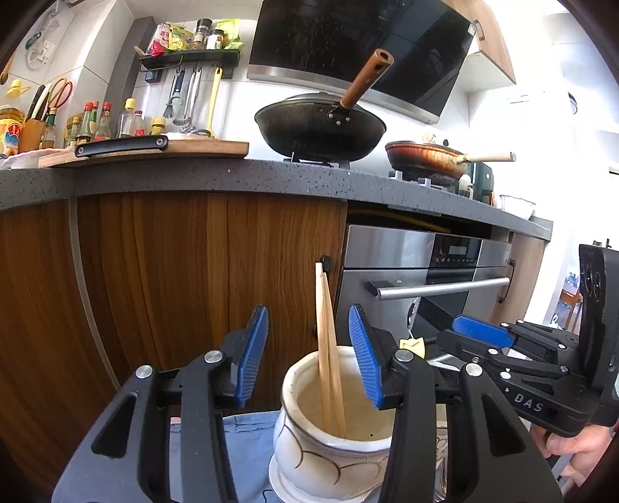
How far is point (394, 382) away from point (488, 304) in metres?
0.745

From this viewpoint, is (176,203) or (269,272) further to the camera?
(269,272)

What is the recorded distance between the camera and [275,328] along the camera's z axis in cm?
39.8

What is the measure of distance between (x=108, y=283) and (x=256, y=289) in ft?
0.873

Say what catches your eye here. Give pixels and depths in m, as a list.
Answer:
- light blue cloth [248,445]: 0.181 m
- grey counter [232,174]: 0.288 m
- cream ceramic holder [329,457]: 0.088 m
- black wok [321,128]: 0.475 m

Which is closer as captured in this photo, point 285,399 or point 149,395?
point 149,395

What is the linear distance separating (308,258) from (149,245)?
25.2 centimetres

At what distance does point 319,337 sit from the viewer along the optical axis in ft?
0.471

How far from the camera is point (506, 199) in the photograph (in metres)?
0.717

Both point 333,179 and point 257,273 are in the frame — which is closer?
point 333,179

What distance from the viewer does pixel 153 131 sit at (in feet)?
2.068

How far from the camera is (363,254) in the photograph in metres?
0.401

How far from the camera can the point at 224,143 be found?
248 millimetres

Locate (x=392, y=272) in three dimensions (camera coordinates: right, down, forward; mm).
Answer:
(161, 36, 430)

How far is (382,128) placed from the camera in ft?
1.734

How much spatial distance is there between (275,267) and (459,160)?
66.4 centimetres

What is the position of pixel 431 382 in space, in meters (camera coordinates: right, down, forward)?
(0.042, 0.043, 0.064)

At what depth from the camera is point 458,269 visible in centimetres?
48.6
